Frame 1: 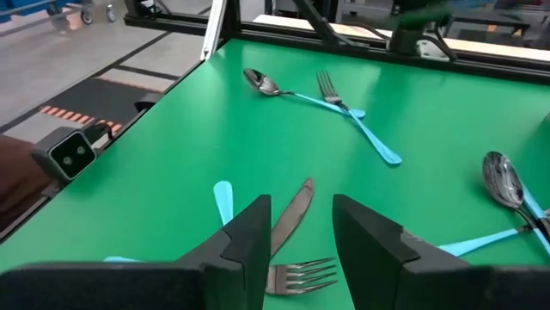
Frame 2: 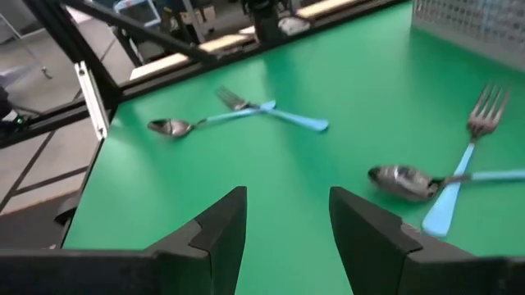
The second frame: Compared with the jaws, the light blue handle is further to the right in the image.
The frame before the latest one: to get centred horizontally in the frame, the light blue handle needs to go left.
